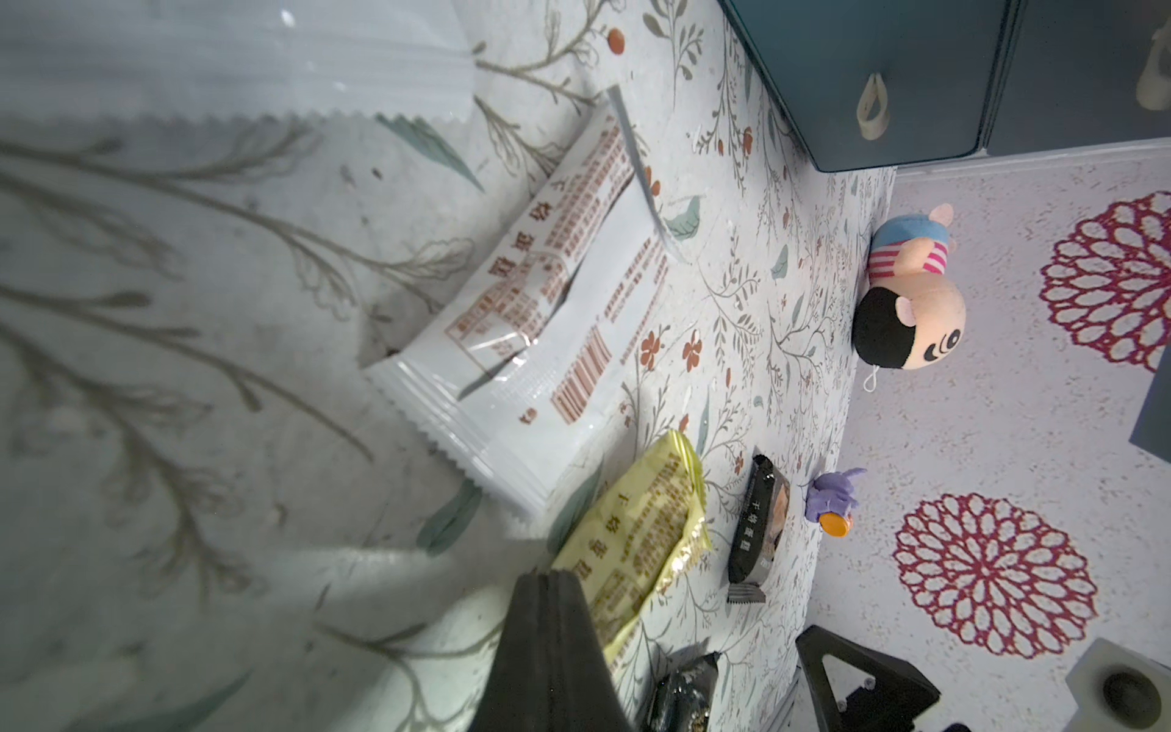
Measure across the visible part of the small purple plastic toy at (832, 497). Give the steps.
Real size ≈ 5.9 cm
Opposite edges: (825, 531), (838, 472)
Size in pixels = √((838 − 825)² + (531 − 472)²) = 60 px
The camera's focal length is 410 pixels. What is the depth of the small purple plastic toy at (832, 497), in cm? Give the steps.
Distance from the camera = focal length × real size / size in pixels = 410 × 5.9 / 60 = 40.3 cm
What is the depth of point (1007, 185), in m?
0.555
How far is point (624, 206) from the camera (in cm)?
9.5
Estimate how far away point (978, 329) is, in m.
0.545
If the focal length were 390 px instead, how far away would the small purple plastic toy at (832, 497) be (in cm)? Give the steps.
Distance from the camera = focal length × real size / size in pixels = 390 × 5.9 / 60 = 38.4 cm
